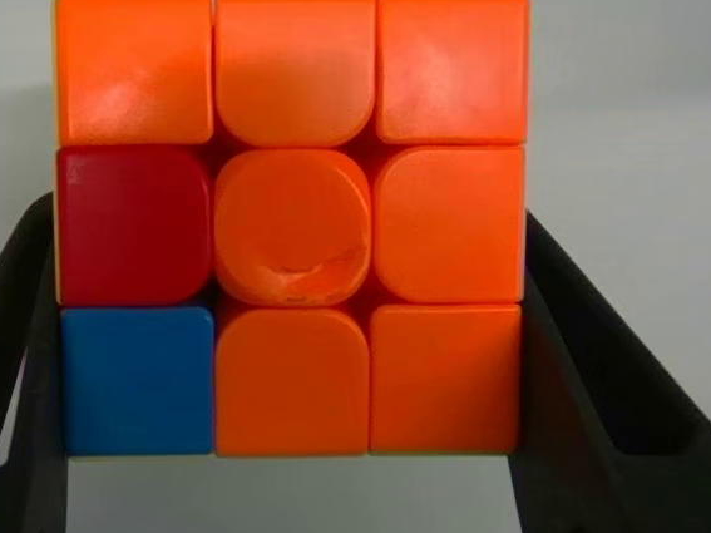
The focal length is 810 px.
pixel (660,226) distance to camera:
0.186 metres.
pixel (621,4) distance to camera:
0.182 metres.
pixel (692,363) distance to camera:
0.189 metres.
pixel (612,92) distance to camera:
0.182 metres.
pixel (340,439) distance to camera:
0.107 metres.
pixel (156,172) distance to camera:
0.099 metres.
